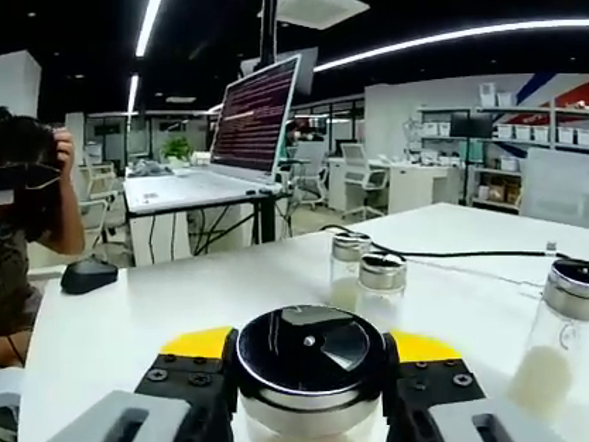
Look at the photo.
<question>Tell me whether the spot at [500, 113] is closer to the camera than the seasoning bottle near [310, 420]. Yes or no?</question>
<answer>No</answer>
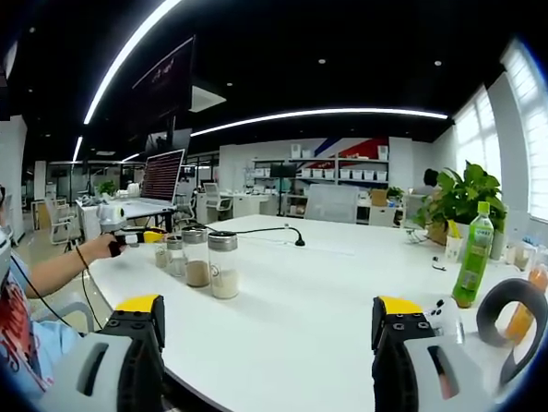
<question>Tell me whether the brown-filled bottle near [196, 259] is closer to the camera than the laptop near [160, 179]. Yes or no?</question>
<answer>Yes</answer>
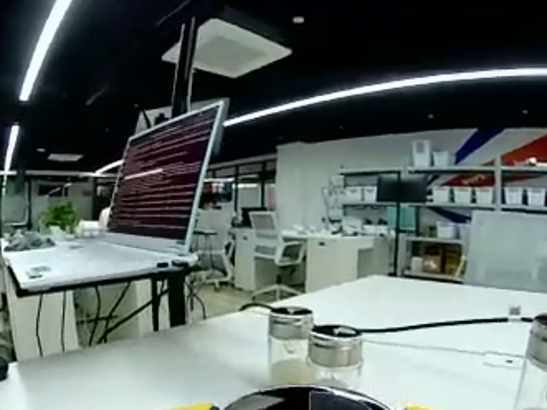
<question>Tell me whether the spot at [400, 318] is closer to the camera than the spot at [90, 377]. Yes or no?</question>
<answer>No</answer>
